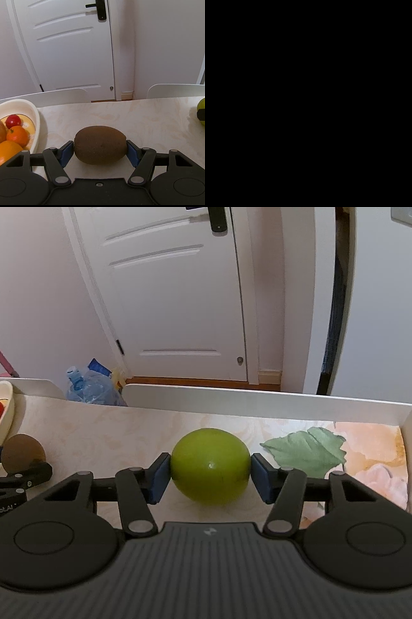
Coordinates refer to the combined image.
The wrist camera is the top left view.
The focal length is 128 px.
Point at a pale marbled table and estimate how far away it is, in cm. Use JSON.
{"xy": [135, 115], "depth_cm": 20.5}
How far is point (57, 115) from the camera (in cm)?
22.4
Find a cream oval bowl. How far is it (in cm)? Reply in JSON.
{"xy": [33, 108], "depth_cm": 19.6}
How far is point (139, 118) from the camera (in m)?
0.20
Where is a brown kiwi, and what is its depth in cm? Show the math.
Pixel: (100, 145)
Edge pixels: (73, 145), (127, 145)
Apparent span = 127 - 73 = 54 px
True span ~ 5.8 cm
Distance = focal length * true span / apparent span = 128 * 5.8 / 54 = 13.7 cm
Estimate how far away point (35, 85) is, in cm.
118.3
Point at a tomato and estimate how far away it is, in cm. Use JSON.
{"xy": [13, 121], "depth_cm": 18.9}
